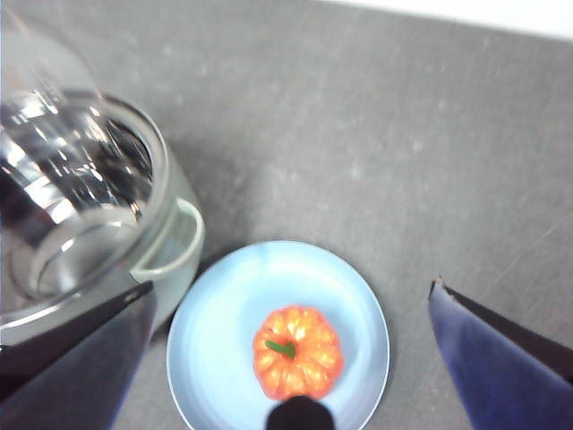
**Question:** Find: distance between gripper tips and the blue plate near 261,278.
1: 13.6cm 2: 29.0cm 3: 61.9cm 4: 6.4cm
**Answer:** 2: 29.0cm

